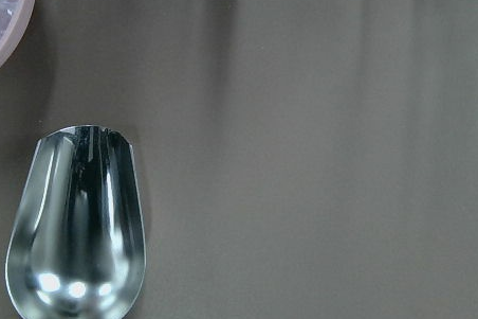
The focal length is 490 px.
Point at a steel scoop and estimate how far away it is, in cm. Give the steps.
Pixel: (73, 237)
Endpoints: (7, 249), (145, 249)
Size in pixels = 145 − 7 = 138 px
Physical size ≈ 9.7 cm
Distance from the camera = focal length × physical size / size in pixels = 490 × 9.7 / 138 = 34.4 cm
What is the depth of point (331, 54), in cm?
39.0
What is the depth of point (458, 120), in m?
0.393
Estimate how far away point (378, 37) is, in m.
0.391
